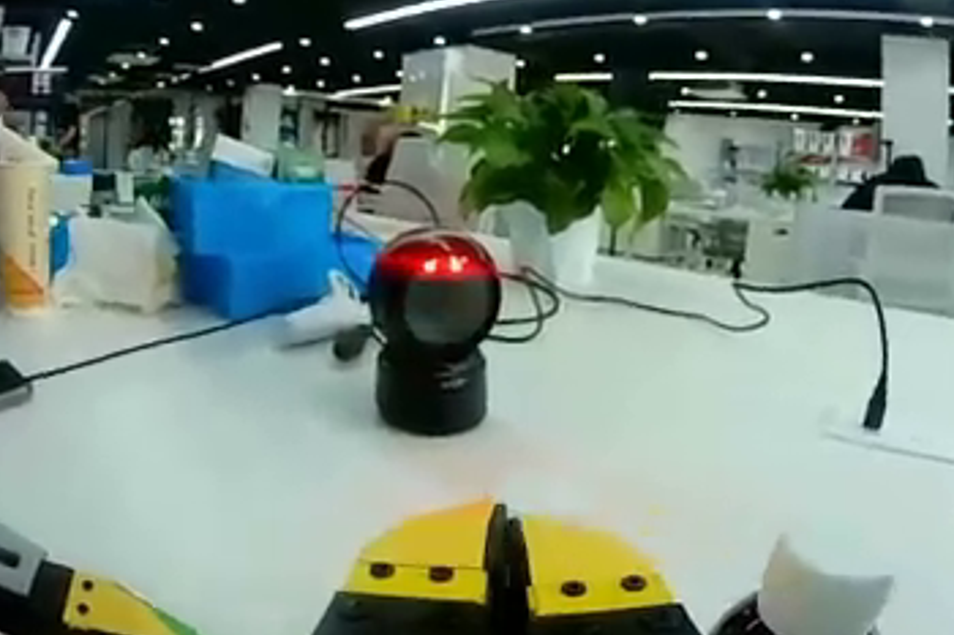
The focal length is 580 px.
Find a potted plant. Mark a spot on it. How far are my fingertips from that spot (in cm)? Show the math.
Where the fingertips would meet: at (574, 469), depth ~ 12.8 cm
Potted plant: at (565, 159), depth ~ 80.0 cm
Ahead = object depth - fingertip depth = 80.0 - 12.8 = 67.2 cm
Right of the fingertips ~ 4.3 cm
Down from the fingertips ~ -16.1 cm
Straight-line distance = sqrt(ahead**2 + right**2 + down**2) = sqrt(67.2**2 + 4.3**2 + (-16.1)**2) = 69.2 cm
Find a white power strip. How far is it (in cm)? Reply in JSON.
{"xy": [917, 448], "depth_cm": 35.3}
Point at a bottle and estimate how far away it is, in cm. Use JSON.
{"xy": [808, 622], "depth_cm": 9.0}
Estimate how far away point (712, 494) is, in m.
0.32
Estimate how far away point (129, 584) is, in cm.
17.8
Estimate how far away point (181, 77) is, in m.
5.29
